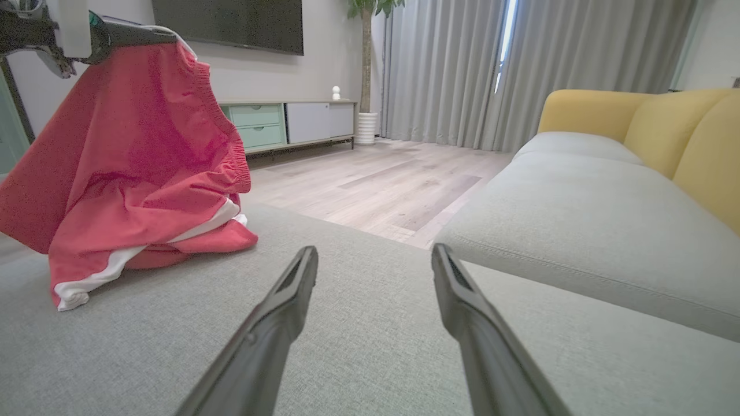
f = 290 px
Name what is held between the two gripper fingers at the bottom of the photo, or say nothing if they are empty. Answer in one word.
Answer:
Nothing
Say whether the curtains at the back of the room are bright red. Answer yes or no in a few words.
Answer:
No, they are grey.
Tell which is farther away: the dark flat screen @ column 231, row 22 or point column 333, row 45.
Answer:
point column 333, row 45
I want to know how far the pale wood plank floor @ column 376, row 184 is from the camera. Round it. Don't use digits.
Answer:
one hundred ninety-seven centimetres
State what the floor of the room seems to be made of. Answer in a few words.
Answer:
Pale wood planks
